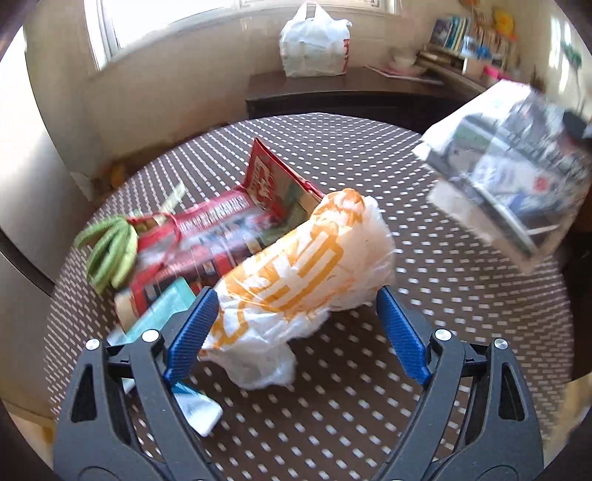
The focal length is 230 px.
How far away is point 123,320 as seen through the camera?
113 millimetres

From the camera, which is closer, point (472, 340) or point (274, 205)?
point (472, 340)

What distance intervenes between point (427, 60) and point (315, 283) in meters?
1.154

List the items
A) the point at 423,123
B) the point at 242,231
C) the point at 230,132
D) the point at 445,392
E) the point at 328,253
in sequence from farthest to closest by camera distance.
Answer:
the point at 423,123
the point at 230,132
the point at 242,231
the point at 328,253
the point at 445,392

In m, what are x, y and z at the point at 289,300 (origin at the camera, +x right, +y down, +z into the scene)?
(-0.004, 0.033, 0.102)

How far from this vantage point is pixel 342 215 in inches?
4.16

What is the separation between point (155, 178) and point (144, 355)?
25.5 cm

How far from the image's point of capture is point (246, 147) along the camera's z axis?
0.267 meters

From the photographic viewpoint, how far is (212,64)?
0.770 m

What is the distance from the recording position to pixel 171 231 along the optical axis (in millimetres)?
170

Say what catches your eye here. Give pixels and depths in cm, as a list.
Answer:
- red wrapper [222, 230]: 16.6 cm
- brown dotted cloth [444, 295]: 13.3 cm
- teal carton [162, 307]: 11.8 cm

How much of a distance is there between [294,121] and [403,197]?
0.197 metres

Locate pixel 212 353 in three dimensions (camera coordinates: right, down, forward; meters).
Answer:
(-0.043, 0.063, 0.097)

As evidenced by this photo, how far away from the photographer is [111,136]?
86.6cm

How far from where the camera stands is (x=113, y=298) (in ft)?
0.473

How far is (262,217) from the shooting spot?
0.176 metres

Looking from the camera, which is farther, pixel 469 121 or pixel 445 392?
pixel 469 121

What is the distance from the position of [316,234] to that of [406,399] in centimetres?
11.2
